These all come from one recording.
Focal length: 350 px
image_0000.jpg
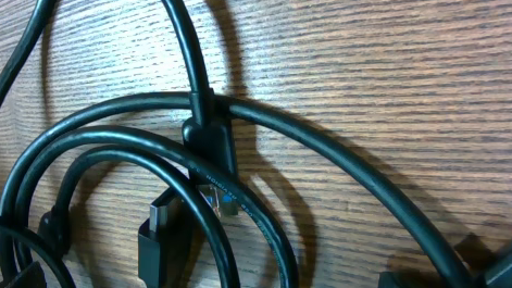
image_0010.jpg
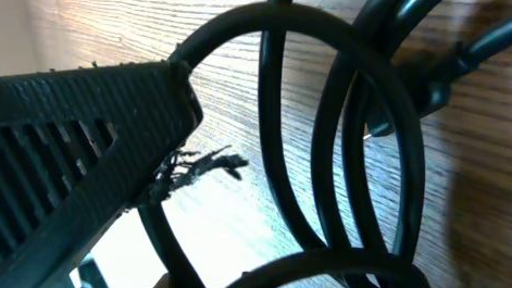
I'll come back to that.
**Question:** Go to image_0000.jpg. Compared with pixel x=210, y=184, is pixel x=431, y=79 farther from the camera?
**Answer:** no

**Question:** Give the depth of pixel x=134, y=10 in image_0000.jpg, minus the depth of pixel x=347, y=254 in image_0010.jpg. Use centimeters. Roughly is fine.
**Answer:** 4 cm

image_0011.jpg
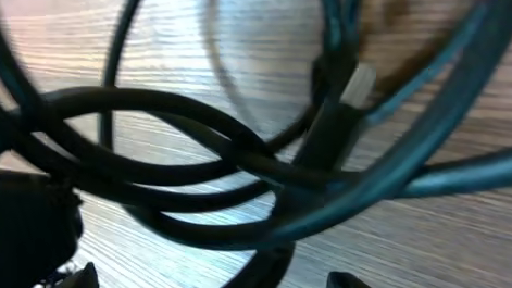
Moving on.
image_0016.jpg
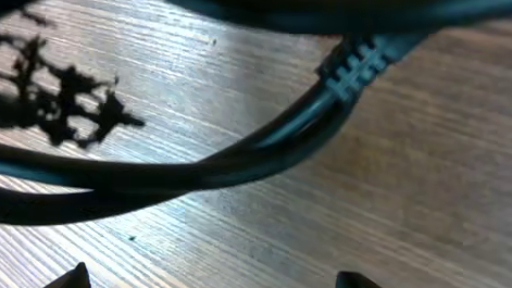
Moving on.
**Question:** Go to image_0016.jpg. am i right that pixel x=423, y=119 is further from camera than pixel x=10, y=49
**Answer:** no

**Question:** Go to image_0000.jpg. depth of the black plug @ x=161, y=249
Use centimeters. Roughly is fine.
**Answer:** 11 cm

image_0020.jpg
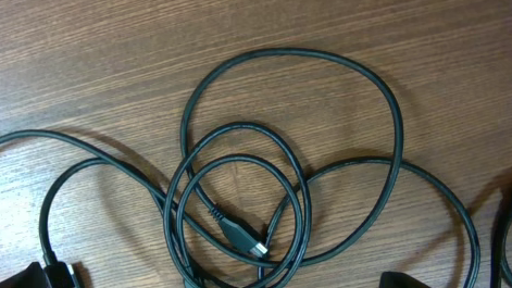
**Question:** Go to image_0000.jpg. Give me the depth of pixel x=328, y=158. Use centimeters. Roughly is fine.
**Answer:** 10 cm

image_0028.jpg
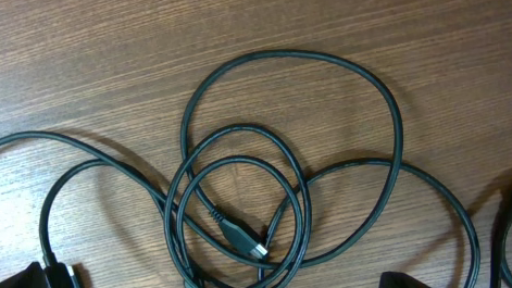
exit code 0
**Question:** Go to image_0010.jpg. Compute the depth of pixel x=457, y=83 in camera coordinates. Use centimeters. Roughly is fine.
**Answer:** 9 cm

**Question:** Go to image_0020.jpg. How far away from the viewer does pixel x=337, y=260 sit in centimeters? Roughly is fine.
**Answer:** 28 cm

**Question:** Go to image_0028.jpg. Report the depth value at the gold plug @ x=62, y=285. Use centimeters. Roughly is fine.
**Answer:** 25 cm

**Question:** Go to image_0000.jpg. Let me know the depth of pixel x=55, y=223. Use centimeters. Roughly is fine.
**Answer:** 14 cm

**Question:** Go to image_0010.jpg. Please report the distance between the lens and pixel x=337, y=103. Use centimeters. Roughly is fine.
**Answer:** 9 cm

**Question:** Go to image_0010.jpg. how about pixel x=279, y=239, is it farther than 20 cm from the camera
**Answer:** no

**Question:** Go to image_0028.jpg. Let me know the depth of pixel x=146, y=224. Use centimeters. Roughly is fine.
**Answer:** 27 cm

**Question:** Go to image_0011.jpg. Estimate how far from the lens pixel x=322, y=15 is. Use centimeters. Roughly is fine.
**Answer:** 12 cm

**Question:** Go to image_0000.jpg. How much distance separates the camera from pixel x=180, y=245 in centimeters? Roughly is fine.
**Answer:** 12 cm

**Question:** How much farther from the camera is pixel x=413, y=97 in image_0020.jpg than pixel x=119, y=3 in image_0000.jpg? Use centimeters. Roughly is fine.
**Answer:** 16 cm

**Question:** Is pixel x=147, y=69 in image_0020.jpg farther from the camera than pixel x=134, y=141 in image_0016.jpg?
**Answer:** yes

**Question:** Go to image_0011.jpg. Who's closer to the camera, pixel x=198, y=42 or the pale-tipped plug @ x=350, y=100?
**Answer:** the pale-tipped plug @ x=350, y=100

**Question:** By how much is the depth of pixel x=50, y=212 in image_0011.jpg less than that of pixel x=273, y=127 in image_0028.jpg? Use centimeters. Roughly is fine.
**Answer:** 21 cm

